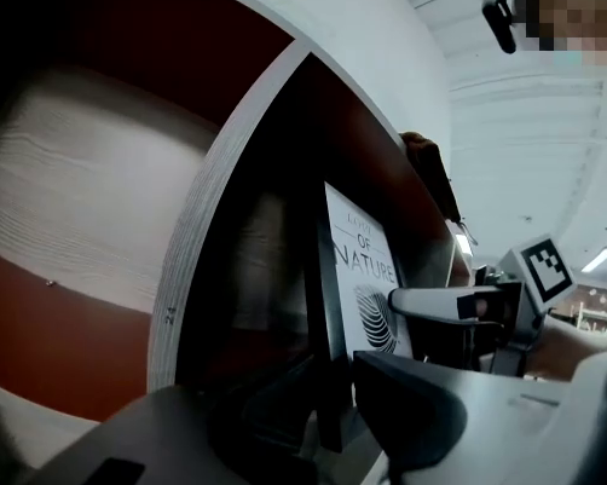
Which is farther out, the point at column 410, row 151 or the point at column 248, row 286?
The point at column 248, row 286.
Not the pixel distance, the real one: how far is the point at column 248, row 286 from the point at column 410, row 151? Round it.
~0.21 metres.
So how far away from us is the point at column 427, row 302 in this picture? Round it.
~0.14 metres.
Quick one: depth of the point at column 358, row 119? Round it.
~0.12 metres.
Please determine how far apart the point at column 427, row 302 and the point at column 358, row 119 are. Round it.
~0.17 metres.
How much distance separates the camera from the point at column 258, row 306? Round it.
~0.21 metres.
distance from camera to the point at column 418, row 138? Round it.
~0.13 metres.
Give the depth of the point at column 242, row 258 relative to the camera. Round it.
~0.20 metres.
